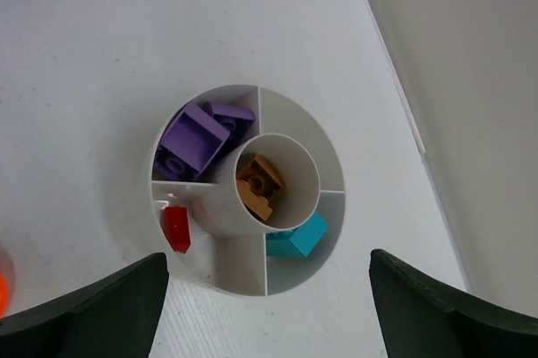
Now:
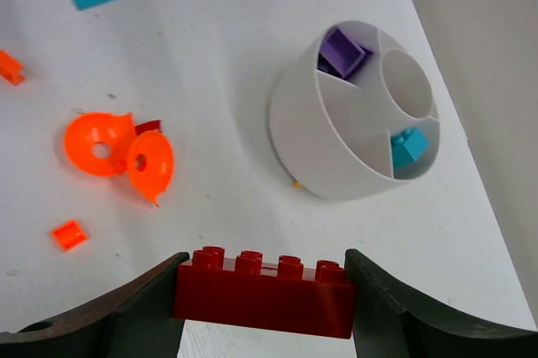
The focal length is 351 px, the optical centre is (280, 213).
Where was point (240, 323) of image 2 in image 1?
moved
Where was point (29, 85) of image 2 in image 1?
out of view
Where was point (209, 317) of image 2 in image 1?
moved
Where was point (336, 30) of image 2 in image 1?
[183, 114]
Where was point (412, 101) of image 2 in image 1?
[300, 184]
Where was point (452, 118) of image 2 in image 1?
[402, 130]
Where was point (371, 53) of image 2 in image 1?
[250, 122]
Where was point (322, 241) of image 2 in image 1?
[220, 325]
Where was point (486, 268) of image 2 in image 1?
hidden
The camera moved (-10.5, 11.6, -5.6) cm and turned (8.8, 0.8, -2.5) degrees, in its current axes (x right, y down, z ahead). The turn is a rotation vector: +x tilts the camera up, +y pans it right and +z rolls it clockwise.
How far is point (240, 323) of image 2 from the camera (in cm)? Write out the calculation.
In image 1: it moved, so can't triangulate
Depth: about 12.3 cm
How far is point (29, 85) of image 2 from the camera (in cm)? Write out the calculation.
In image 1: out of view, so can't triangulate
Depth: about 24.2 cm
